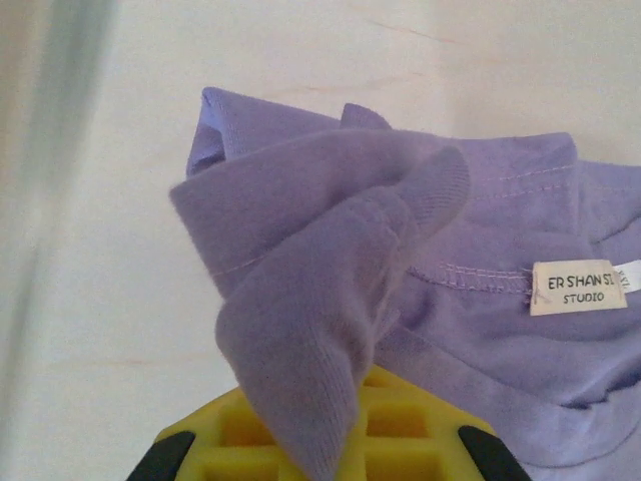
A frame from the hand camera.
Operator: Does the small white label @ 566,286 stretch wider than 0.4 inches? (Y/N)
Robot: Y
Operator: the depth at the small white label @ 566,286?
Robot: 18.9 centimetres.
